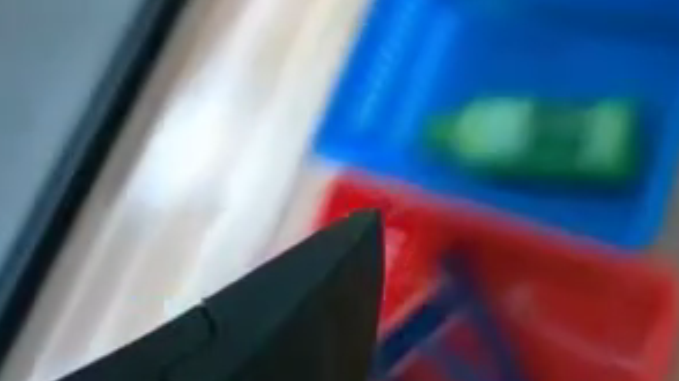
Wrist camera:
1. What depth would a depth sensor at the camera report for the small green bottle at <536, 130>?
1. 31 centimetres
2. 6 centimetres
3. 11 centimetres
4. 18 centimetres
1
2. What's the range from the camera to the spot at <178, 142>?
1. 46 centimetres
2. 30 centimetres
3. 19 centimetres
4. 71 centimetres
1
3. Estimate how far from the lens the spot at <185, 123> is.
1. 46 centimetres
2. 67 centimetres
1
4. From the camera, how far is the spot at <463, 292>?
1. 287 centimetres
2. 67 centimetres
3. 139 centimetres
4. 33 centimetres
4
5. Farther one, the spot at <541, 232> or the spot at <382, 178>?
1. the spot at <382, 178>
2. the spot at <541, 232>
1
